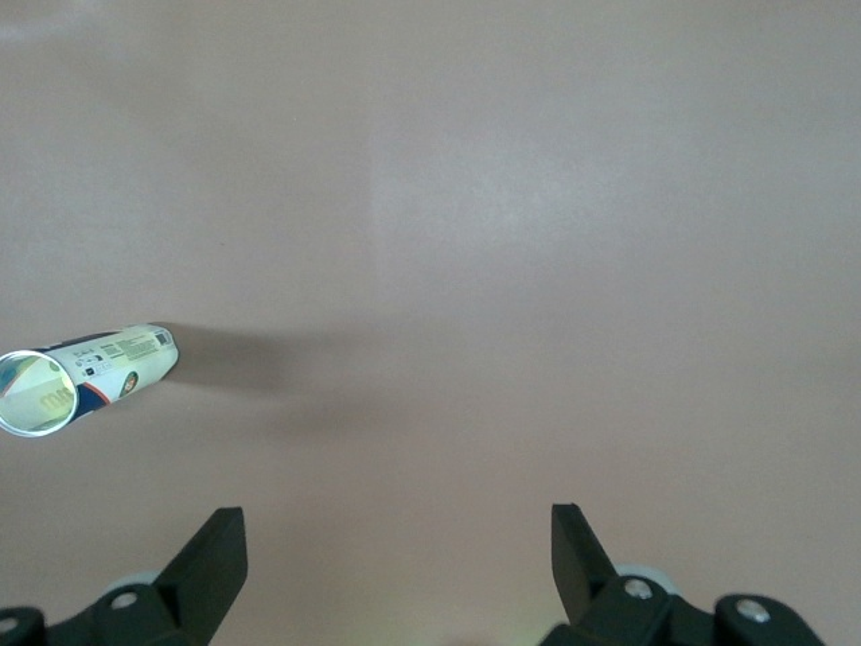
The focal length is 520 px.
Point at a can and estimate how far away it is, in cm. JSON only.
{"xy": [73, 380], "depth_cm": 44.1}
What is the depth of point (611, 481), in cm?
68.4
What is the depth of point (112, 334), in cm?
53.8
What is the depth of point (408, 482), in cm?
67.7
